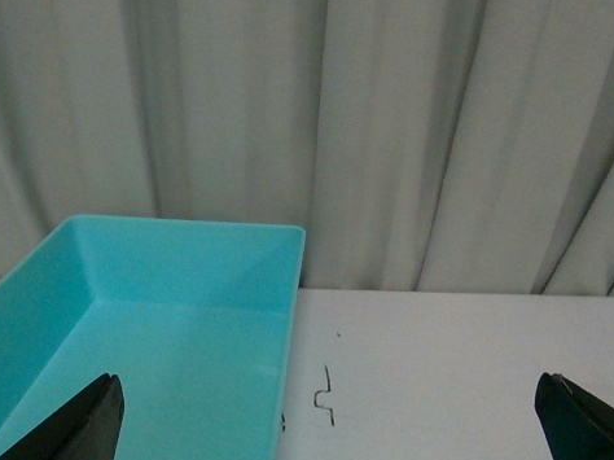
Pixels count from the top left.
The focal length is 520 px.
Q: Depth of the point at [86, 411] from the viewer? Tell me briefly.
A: About 0.081 meters.
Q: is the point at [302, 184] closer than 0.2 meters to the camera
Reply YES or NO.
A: NO
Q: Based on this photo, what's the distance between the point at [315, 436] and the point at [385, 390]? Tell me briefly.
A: I'd say 0.082 meters.
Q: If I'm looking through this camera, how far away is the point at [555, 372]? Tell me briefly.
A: Approximately 0.486 meters.
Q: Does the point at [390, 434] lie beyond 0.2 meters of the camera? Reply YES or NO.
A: YES
